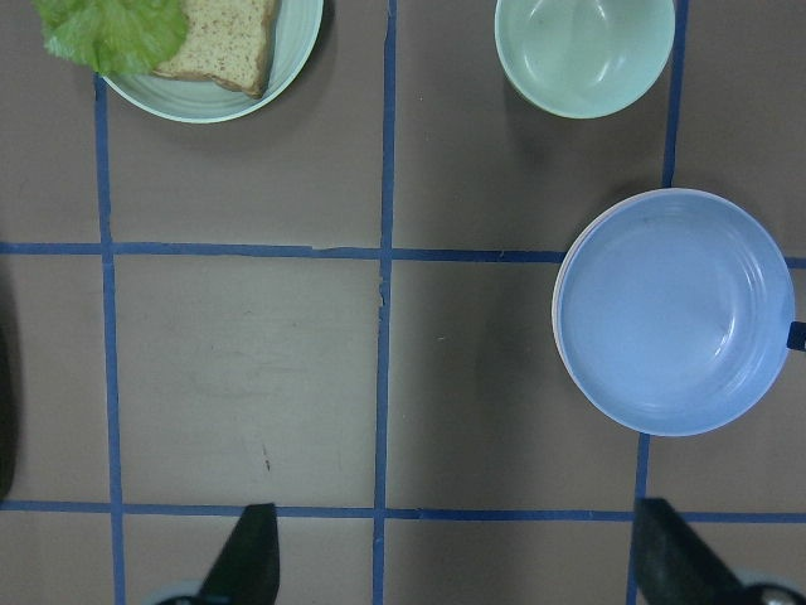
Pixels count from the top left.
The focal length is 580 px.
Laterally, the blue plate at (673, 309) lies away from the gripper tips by 22.2 centimeters right.
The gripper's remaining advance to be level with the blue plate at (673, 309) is 35.5 centimeters.
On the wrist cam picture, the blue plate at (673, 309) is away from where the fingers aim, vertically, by 1.6 centimeters up.
